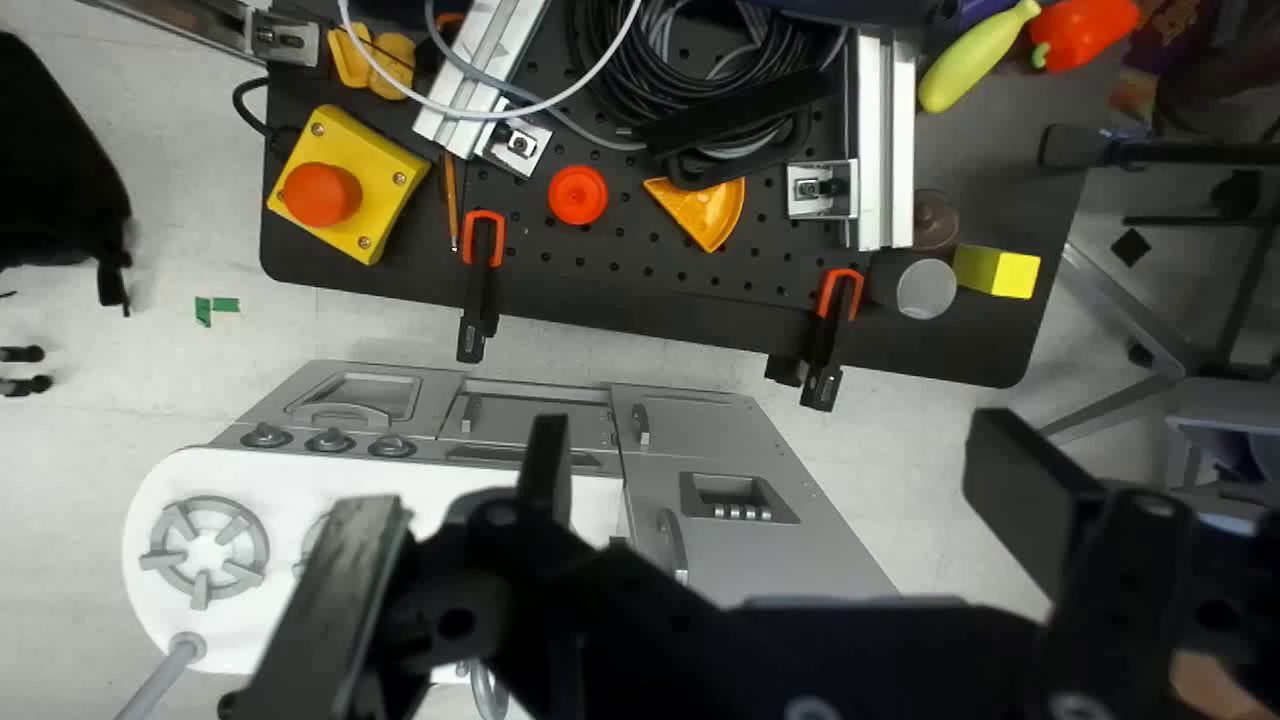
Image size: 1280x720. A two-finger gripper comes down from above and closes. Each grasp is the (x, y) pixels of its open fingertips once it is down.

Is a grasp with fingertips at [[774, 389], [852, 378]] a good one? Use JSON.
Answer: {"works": true}

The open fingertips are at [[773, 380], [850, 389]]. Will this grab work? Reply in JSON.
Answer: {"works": true}

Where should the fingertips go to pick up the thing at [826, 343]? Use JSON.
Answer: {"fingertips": [[801, 330], [851, 340]]}

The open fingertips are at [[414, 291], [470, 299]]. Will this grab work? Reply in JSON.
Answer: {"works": false, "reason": "finger_hits_object"}

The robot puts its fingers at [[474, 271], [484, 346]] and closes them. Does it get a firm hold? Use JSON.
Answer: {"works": false, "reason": "too_narrow"}

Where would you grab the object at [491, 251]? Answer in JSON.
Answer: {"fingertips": [[455, 280], [510, 287]]}

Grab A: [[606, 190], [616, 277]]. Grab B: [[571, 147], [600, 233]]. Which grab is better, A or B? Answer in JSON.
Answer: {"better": "B", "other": "finger_hits_object"}

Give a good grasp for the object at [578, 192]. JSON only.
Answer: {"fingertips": [[535, 189], [622, 198]]}

